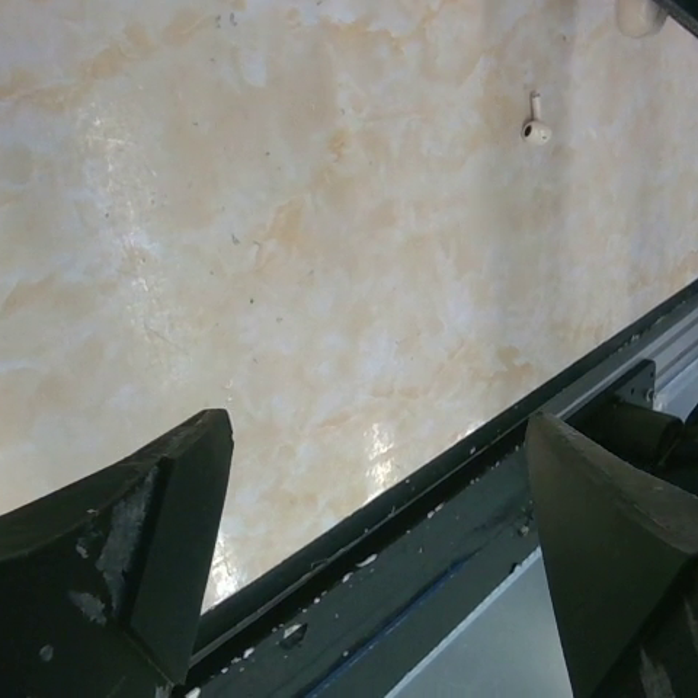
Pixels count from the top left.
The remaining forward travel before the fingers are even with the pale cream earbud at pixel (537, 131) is 284 mm.
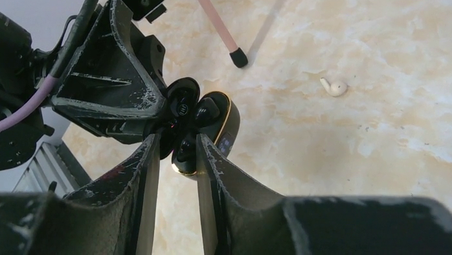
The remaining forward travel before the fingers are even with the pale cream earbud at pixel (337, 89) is 124 mm.
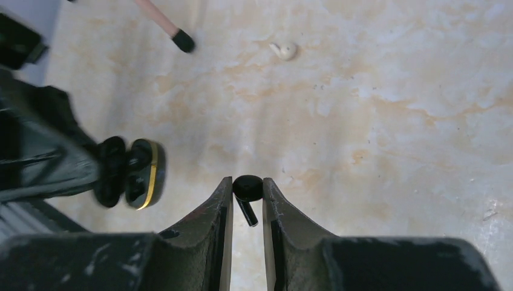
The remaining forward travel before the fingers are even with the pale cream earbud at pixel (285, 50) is 163 mm.
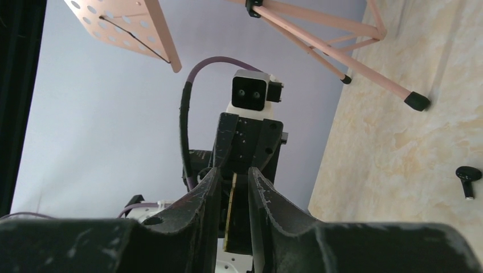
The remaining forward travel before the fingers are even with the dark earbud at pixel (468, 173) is 44 mm.
